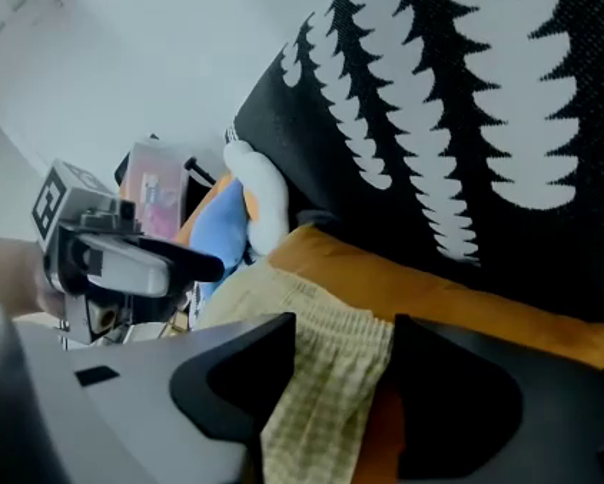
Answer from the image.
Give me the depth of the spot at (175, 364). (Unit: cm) Maybe 5.2 centimetres.
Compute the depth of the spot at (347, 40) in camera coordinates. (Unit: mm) It's 108 millimetres away.
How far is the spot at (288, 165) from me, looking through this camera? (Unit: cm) Around 38.2 centimetres.
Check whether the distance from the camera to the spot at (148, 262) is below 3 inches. Nope.
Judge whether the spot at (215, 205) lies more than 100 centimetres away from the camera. Nope.
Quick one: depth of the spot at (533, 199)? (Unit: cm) Looks like 7.3 centimetres.
